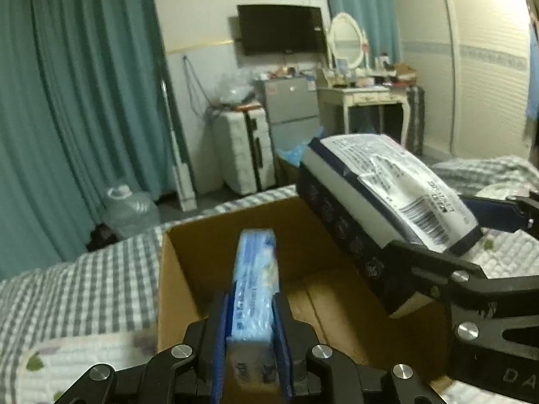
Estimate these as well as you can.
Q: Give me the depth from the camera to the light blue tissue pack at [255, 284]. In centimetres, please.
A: About 10.2 cm
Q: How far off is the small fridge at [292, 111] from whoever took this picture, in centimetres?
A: About 153.2 cm
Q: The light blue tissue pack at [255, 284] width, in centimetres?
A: About 1.6 cm
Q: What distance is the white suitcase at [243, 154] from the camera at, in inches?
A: About 61.3 in
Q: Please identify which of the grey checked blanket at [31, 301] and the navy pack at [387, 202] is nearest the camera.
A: The navy pack
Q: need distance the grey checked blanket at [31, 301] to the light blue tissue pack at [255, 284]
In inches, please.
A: About 15.3 in
